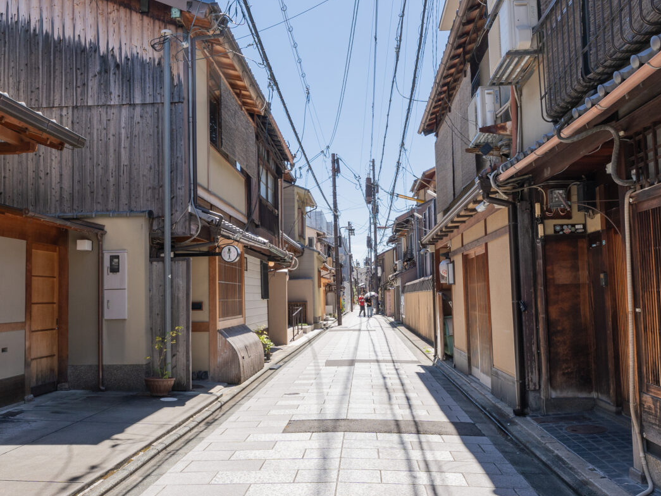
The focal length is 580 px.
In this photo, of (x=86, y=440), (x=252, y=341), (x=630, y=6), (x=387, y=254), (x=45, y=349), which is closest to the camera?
(x=630, y=6)

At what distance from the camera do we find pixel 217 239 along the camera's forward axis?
1300cm

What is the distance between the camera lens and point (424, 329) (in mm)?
26719

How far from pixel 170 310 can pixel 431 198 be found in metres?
17.3

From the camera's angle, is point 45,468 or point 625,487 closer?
point 625,487

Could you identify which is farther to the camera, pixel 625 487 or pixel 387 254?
pixel 387 254

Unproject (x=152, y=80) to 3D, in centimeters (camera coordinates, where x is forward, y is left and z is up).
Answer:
(1262, 374, 356)

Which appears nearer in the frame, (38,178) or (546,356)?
(546,356)

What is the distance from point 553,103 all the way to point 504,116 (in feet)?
11.1

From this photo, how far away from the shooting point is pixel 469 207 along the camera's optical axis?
472 inches

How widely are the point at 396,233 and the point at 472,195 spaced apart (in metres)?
31.9

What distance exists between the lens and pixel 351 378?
573 inches

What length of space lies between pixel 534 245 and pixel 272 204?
592 inches

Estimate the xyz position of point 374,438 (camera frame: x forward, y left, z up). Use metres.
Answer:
(8.29, -0.65, -2.73)

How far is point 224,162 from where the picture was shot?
1548 centimetres

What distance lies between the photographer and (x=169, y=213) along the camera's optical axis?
12116 millimetres

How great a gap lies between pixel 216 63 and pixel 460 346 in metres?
9.89

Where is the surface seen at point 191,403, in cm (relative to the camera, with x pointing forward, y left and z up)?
(1089, 252, -286)

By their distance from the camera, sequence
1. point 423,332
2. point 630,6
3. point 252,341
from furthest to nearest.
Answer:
point 423,332 → point 252,341 → point 630,6

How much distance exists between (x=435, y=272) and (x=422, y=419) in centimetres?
1076

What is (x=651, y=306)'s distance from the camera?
19.1 feet

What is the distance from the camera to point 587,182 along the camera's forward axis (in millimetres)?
8753

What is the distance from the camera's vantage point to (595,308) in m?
9.19
